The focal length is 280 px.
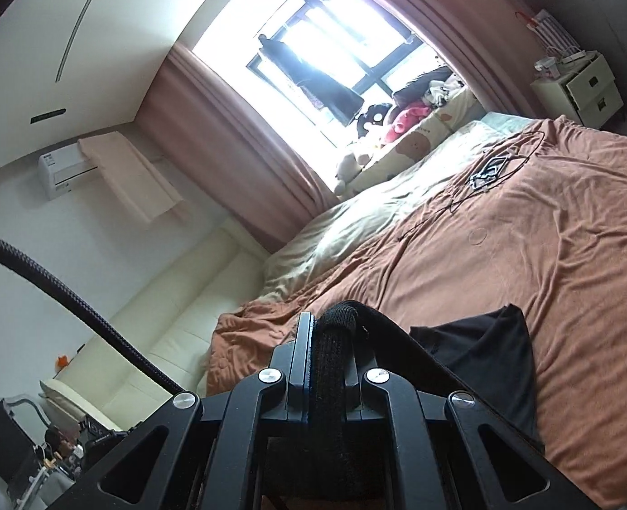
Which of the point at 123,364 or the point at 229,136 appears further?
the point at 229,136

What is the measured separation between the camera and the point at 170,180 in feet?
6.52

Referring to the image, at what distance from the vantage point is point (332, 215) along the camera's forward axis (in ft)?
5.80

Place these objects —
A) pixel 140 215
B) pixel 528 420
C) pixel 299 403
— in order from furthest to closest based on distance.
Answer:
pixel 140 215, pixel 528 420, pixel 299 403

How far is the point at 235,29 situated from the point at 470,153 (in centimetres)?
199.2

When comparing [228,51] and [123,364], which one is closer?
[123,364]

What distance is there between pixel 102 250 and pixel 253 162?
3.845 feet

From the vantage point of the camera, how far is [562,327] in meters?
0.27

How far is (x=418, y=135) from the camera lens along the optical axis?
5.181 ft

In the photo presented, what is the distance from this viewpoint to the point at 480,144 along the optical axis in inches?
36.92

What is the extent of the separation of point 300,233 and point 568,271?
1.73m

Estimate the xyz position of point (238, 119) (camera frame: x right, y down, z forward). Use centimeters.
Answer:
(-51.3, -90.3, 173.7)

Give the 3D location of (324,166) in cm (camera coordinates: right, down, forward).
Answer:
(7.8, -64.8, 203.3)

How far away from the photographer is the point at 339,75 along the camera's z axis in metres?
1.98

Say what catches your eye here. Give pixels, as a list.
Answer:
- white nightstand (584, 86)
- braided black cable (53, 284)
- orange bed cover (576, 262)
- black garment (484, 361)

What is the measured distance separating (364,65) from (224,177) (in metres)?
1.38

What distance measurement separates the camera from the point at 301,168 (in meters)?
1.88

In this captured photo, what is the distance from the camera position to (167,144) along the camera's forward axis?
6.336ft
